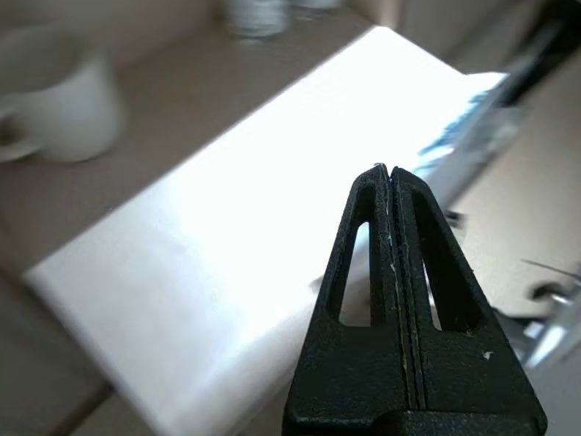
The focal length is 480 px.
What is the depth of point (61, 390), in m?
0.73
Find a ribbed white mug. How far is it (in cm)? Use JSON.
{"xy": [49, 108], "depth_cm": 41.1}
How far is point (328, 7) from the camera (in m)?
0.59
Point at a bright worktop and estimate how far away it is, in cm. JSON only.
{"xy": [186, 242], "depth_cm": 42.2}
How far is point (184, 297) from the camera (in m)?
0.40
